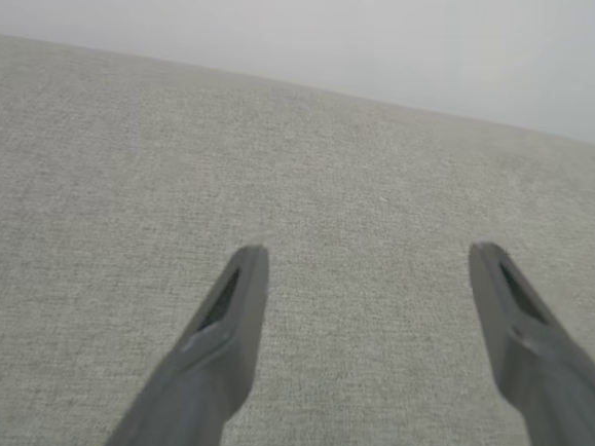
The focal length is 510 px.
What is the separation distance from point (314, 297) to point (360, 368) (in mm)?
38

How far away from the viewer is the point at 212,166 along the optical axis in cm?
29.3

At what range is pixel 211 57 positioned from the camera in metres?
0.564

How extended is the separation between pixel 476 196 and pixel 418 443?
0.567ft

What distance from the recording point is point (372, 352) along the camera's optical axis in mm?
214

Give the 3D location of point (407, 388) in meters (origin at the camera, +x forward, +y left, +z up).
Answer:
(0.204, -0.044, -0.066)

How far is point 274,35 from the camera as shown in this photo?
55.2 centimetres

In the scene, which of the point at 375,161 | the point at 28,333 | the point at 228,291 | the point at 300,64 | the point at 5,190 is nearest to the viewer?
the point at 228,291

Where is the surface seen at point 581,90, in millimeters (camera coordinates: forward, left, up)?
(610, -368, 172)

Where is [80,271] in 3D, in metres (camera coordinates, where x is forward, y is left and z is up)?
(0.226, 0.088, -0.019)

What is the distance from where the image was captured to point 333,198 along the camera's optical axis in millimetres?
288

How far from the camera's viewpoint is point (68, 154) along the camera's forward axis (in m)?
0.285

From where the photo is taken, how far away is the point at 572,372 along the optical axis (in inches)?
2.75

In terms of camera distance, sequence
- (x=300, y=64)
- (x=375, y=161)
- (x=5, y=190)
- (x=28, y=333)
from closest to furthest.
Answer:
1. (x=28, y=333)
2. (x=5, y=190)
3. (x=375, y=161)
4. (x=300, y=64)

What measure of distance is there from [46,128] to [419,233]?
215 millimetres

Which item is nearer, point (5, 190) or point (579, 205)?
point (5, 190)

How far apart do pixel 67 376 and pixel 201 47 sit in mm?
440

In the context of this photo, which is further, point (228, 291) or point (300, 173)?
point (300, 173)

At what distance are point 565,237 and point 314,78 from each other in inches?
14.50

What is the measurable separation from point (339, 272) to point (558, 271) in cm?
12.6

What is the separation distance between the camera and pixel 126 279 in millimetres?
226

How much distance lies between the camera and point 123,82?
36.6 cm

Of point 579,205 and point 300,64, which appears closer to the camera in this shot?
point 579,205
